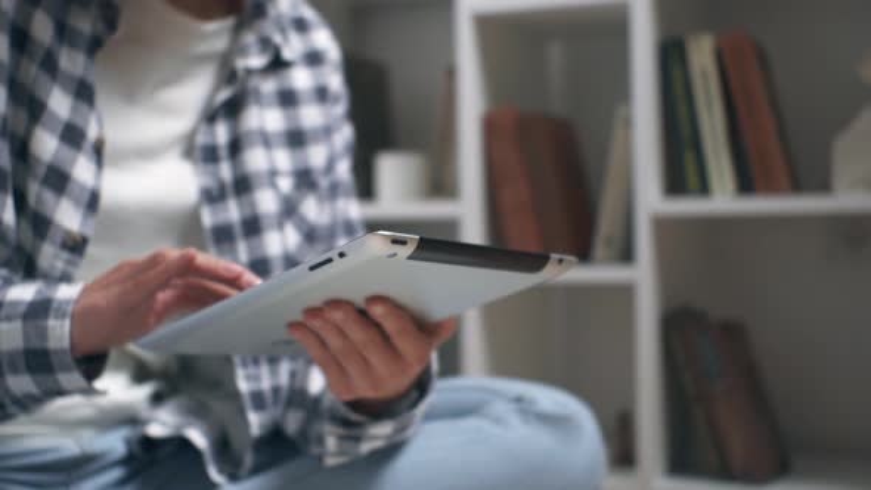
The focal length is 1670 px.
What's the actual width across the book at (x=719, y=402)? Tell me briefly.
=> I'd estimate 0.12 meters.
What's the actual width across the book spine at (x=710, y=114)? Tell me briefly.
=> I'd estimate 0.03 meters.
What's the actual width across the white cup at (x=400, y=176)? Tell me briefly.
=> I'd estimate 0.07 meters.
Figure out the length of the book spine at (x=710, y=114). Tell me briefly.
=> My estimate is 0.20 meters.
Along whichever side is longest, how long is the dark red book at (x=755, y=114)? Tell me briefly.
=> It comes to about 0.20 meters.
